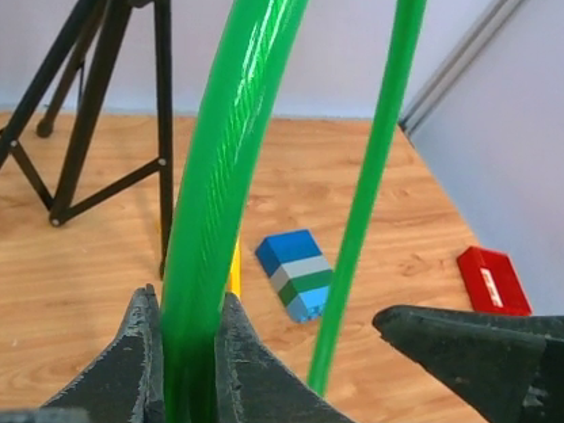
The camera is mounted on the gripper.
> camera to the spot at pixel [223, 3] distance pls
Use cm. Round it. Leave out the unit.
70
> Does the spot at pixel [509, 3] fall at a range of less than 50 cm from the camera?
No
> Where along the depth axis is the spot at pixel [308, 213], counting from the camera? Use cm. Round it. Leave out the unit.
78
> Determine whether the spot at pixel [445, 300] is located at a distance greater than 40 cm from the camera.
Yes
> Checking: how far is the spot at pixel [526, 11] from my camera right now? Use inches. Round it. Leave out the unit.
35
